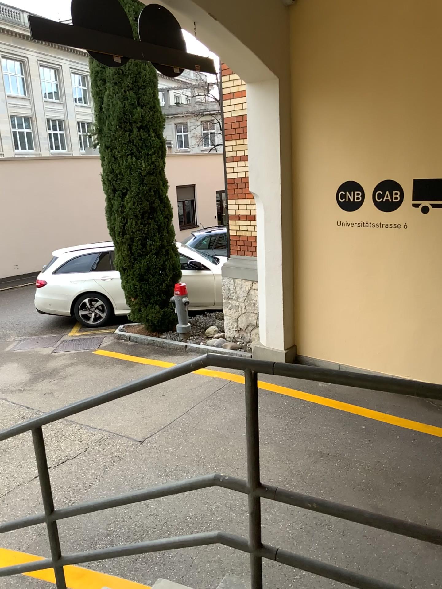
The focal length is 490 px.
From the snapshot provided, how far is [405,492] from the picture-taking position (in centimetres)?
369

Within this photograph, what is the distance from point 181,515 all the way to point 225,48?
4.11 meters

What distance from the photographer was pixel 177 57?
4.28 meters

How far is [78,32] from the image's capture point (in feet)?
11.5

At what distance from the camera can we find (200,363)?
1.70 meters

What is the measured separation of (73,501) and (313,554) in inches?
74.5

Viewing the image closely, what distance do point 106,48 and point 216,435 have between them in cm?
340

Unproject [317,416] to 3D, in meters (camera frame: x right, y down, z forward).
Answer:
(0.97, 1.28, 4.86)

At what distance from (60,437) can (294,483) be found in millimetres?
2379

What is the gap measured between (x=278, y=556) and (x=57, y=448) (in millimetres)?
3473

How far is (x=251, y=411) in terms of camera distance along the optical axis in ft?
5.24

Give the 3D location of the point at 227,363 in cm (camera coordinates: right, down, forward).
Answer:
(3, 25, 158)

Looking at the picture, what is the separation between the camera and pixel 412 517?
3.54 metres

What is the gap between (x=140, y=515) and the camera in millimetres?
3559

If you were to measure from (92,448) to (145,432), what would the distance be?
0.51m

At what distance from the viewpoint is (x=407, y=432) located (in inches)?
175

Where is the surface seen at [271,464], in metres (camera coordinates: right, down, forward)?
(0.43, 1.48, 4.09)

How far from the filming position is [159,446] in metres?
4.45
